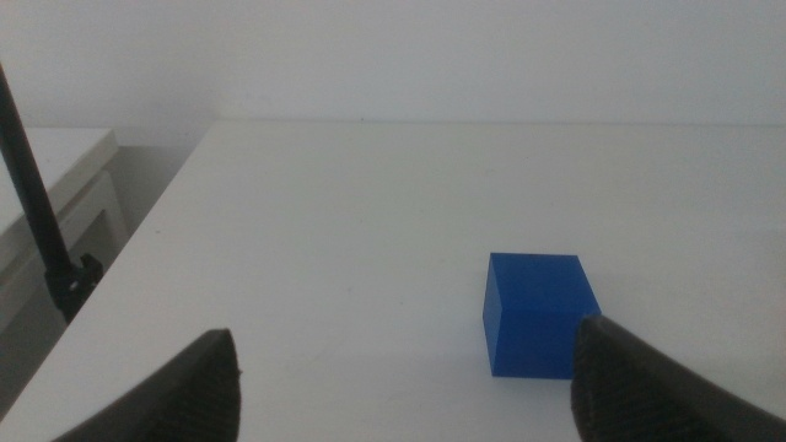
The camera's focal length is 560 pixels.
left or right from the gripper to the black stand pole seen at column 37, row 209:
Left.
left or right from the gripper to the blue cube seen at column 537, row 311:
Right.
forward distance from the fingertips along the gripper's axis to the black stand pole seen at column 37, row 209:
29 centimetres.
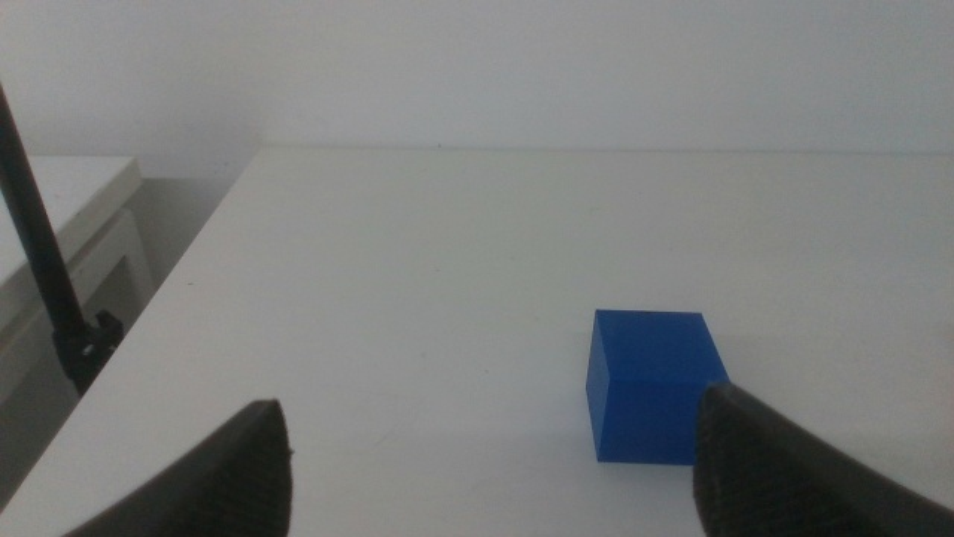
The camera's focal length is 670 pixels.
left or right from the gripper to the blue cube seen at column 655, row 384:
Right.
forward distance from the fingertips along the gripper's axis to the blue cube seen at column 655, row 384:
15 centimetres.
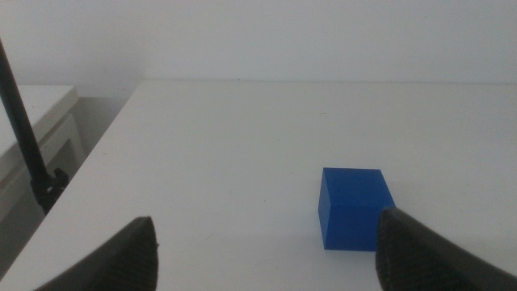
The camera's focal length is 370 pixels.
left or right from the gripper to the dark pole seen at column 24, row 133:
Left.
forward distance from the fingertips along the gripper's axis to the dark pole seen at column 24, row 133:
28 centimetres.
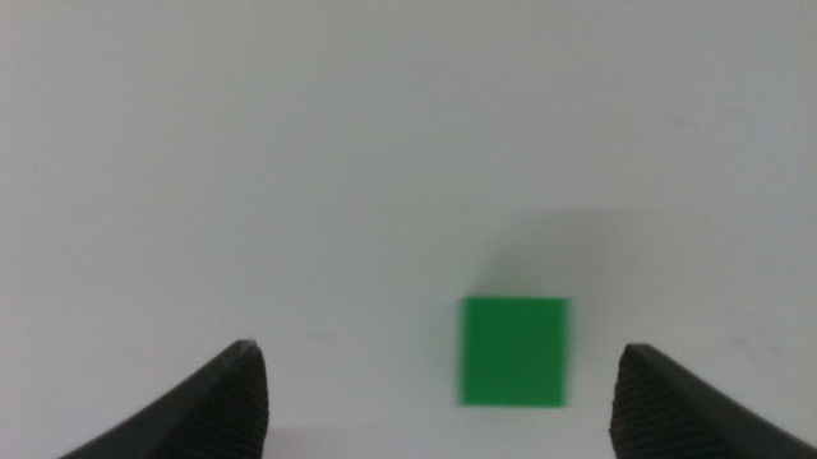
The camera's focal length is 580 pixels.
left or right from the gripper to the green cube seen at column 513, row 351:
Right.
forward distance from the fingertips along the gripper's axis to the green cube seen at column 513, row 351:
13 centimetres.
